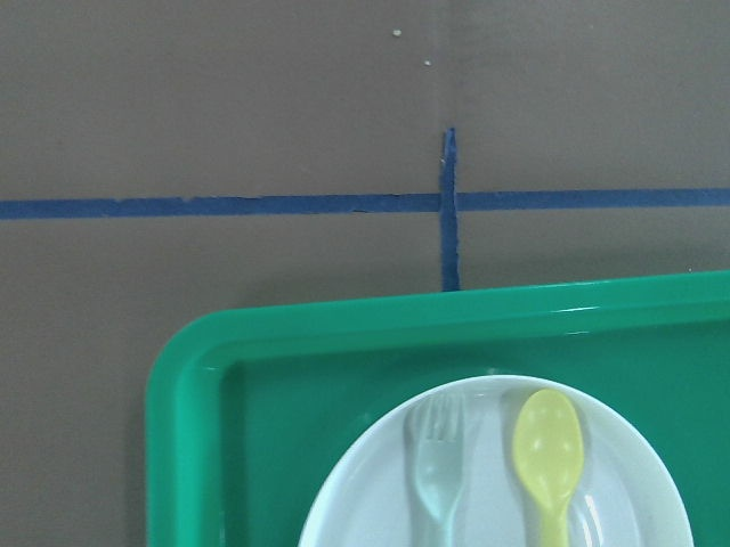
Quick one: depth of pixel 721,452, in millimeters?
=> 270 mm
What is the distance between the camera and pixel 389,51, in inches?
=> 11.1 in
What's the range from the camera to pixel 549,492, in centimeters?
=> 24.7 cm
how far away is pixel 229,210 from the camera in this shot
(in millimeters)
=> 275 mm
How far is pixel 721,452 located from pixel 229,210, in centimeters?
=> 28.2 cm
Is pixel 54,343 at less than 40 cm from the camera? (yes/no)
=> Yes
